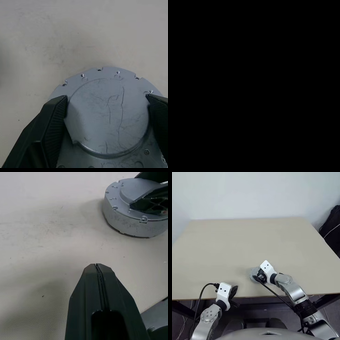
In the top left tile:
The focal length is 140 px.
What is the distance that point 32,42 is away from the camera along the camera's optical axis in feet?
0.56

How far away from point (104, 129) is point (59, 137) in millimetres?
27

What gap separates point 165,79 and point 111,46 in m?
0.07

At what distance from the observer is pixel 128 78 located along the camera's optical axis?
0.348 ft

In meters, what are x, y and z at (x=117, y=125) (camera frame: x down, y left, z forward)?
(0.025, -0.020, 0.083)

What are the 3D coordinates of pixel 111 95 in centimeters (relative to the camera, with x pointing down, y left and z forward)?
(0.8, -1.9, 9.5)

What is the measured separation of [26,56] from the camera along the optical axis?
0.520 ft

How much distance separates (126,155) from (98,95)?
0.04 m

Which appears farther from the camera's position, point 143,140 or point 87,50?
point 87,50

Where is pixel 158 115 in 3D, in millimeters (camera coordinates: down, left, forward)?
(19, -44, 80)

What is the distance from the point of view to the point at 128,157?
0.07 metres

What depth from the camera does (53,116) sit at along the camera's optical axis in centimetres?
7.1

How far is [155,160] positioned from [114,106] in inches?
1.47

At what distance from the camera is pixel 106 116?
0.284 feet

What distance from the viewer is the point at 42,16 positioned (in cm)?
19.3

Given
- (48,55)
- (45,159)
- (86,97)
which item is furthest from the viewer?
(48,55)

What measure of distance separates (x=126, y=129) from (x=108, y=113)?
14 millimetres

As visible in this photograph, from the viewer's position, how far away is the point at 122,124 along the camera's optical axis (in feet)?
0.27

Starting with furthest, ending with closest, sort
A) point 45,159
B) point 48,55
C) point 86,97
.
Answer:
point 48,55 > point 86,97 > point 45,159

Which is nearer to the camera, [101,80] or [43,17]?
[101,80]

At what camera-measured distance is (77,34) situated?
0.17 m

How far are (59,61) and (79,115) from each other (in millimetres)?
84

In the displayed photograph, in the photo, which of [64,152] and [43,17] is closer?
[64,152]
